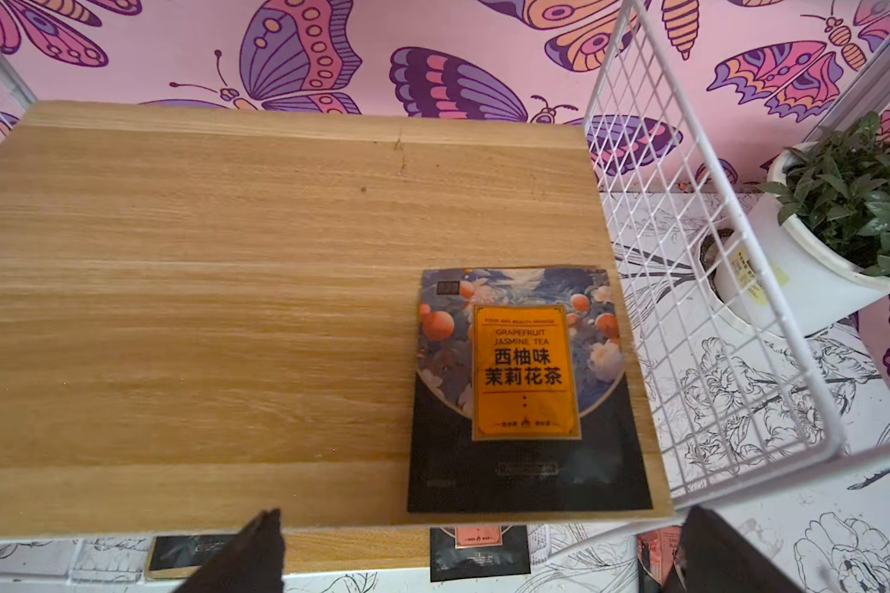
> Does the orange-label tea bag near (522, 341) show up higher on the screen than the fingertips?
Yes.
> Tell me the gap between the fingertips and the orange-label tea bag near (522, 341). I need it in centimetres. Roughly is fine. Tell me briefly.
About 8 centimetres from the orange-label tea bag near (522, 341).
